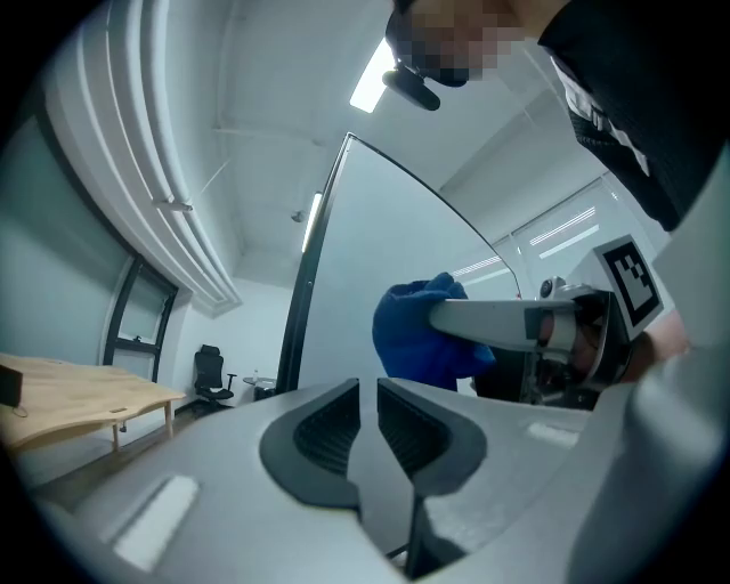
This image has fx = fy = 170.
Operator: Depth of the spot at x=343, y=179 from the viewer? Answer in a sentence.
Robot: By my estimate, the spot at x=343, y=179 is 1.0 feet from the camera.
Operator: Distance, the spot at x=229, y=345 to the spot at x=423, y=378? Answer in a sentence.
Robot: The segment joining the spot at x=229, y=345 and the spot at x=423, y=378 has a length of 15.0 feet.
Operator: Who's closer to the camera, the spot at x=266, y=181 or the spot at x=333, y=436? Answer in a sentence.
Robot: Comparing the spot at x=266, y=181 with the spot at x=333, y=436, the nearer to the camera is the spot at x=333, y=436.
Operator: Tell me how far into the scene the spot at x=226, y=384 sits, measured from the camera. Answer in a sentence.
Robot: By my estimate, the spot at x=226, y=384 is 9.6 feet from the camera.
